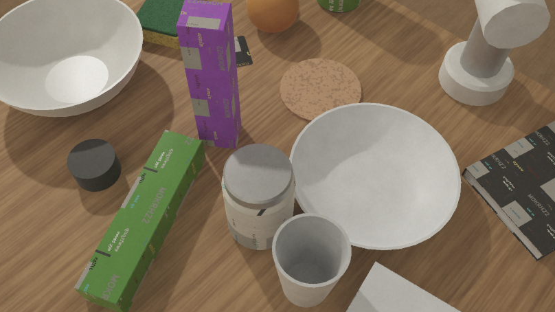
### Let me know the depth of the coaster at pixel 318,87. [m]
0.661 metres from the camera.

### Let me know the depth of the jar at pixel 257,194. [m]
0.461 metres from the camera.

### Let me know the depth of the cup at pixel 310,257. [m]
0.525 metres from the camera.

### Let me know the depth of pixel 104,147. [m]
0.579 metres from the camera.

### Let me know the depth of the cap at pixel 94,165. [m]
0.567 metres from the camera.

### Let me know the depth of pixel 341,209. [m]
0.568 metres from the camera.

